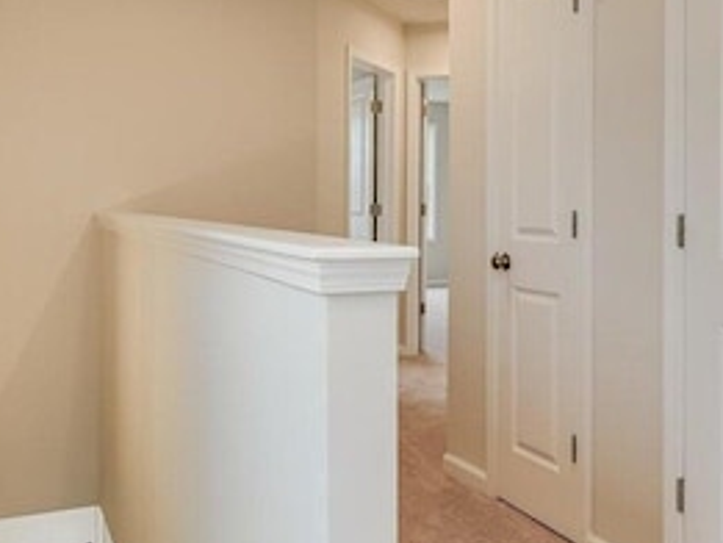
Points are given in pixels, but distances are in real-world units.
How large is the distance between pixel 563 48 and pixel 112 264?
7.11 ft

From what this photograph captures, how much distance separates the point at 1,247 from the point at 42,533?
3.23 m

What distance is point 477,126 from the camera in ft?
9.97

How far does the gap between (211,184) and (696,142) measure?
9.27ft

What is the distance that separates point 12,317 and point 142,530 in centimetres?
152

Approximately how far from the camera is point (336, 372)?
1.34m

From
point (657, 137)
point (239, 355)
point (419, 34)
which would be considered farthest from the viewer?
point (419, 34)

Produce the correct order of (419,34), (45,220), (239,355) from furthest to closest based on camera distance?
(419,34), (45,220), (239,355)

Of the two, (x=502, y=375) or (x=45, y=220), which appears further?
(x=45, y=220)

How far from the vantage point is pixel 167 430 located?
2615 millimetres

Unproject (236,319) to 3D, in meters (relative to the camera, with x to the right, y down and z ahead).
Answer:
(-0.26, 0.10, 1.85)

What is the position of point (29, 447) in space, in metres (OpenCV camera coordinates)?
(-1.52, 0.80, 4.14)

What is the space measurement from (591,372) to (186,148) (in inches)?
101

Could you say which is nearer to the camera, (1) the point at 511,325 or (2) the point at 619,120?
(2) the point at 619,120

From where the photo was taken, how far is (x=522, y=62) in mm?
2760

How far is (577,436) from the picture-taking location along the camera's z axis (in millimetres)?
2545

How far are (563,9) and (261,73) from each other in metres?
2.24

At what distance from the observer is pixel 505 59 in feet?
9.35

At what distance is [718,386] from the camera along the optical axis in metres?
2.01

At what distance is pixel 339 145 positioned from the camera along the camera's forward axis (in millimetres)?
4744

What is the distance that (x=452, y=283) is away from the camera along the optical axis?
3197 millimetres

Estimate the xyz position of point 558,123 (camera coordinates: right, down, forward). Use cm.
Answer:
(64, -48, 260)
